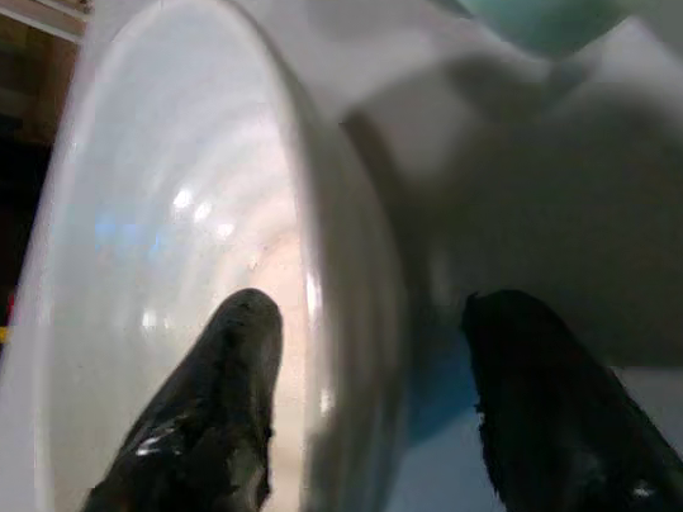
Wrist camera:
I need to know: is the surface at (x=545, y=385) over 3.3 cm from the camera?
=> yes
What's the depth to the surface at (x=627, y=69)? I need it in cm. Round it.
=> 9 cm
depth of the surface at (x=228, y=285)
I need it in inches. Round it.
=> 7 in
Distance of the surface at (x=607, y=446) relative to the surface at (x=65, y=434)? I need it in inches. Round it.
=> 6 in
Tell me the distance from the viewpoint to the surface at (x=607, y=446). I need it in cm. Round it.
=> 6 cm
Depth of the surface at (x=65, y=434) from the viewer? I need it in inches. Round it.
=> 7 in
